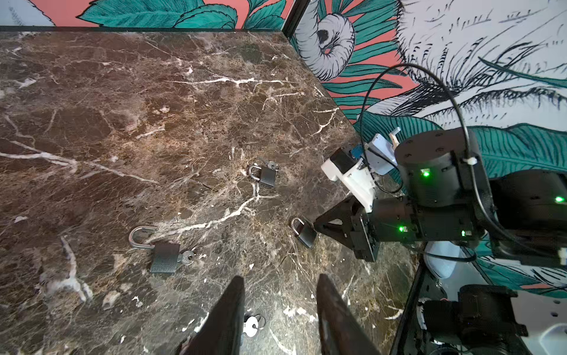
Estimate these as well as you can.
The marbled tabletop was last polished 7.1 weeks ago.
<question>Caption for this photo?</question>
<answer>Padlocks on a brown marbled table</answer>
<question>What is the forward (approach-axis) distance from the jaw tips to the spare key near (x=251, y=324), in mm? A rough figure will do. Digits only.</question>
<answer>86</answer>
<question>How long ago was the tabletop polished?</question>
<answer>It was last polished 7.1 weeks ago.</answer>
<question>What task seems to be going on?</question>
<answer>Handling padlocks and keys</answer>
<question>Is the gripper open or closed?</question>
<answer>The gripper at the bottom edge is open.</answer>
